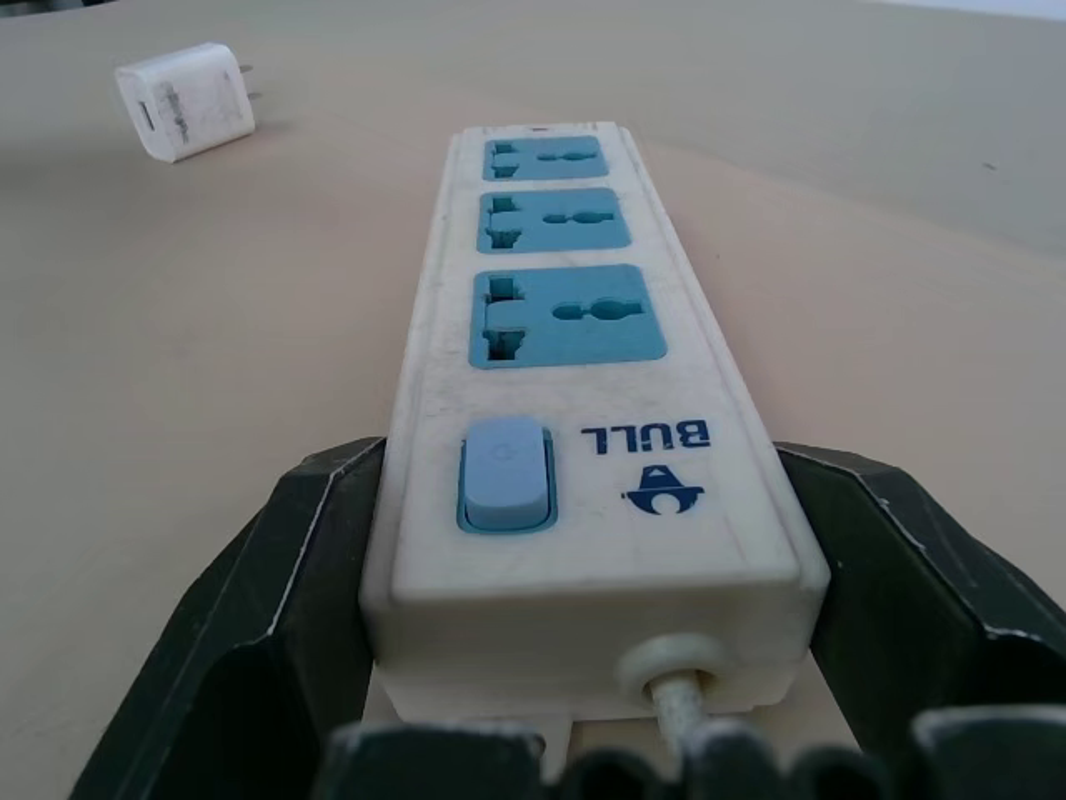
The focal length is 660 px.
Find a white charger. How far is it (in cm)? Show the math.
Pixel: (189, 104)
Edge pixels: (132, 119), (245, 84)
Span in the image = √((245 - 132)² + (119 - 84)²) = 118 px
Real span ≈ 5.2 cm
Depth = focal length × real span / span in the image = 660 × 5.2 / 118 = 29.1 cm
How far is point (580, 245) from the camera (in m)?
0.134
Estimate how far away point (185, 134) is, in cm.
29.3
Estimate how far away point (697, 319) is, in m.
0.113
